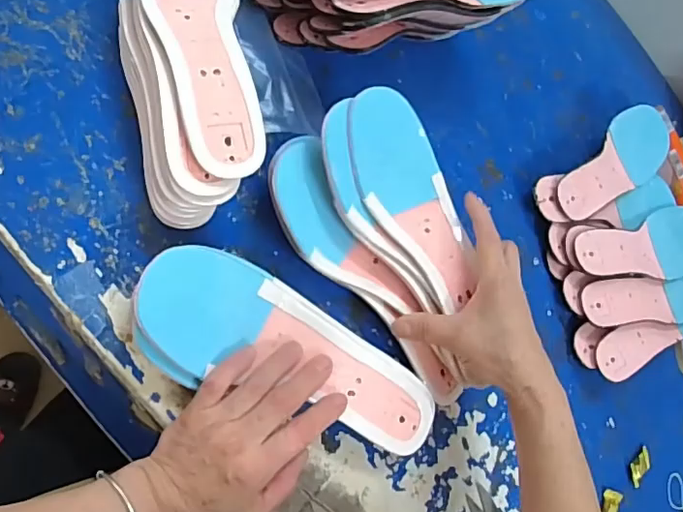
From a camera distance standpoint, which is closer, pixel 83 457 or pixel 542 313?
pixel 542 313

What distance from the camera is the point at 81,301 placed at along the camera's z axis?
1.245 ft

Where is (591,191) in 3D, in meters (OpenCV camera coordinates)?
(0.278, -0.076, 0.611)

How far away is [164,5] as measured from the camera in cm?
38.9

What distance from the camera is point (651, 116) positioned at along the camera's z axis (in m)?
0.675

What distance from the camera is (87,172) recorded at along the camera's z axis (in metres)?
0.408

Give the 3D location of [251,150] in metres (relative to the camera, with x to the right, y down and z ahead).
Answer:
(-0.057, -0.070, 0.384)

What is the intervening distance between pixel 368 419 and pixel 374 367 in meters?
0.037

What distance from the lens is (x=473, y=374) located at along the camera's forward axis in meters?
0.421

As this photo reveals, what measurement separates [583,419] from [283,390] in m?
0.371

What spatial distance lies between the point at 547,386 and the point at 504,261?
0.330 feet

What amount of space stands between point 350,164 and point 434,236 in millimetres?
93

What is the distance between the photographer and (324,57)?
544 mm

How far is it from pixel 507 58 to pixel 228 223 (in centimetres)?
42.8

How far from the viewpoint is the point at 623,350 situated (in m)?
0.576

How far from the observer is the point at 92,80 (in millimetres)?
432

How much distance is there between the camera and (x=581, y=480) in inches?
14.21

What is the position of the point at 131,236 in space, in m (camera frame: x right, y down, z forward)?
(-0.151, -0.015, 0.411)

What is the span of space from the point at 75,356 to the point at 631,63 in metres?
0.891
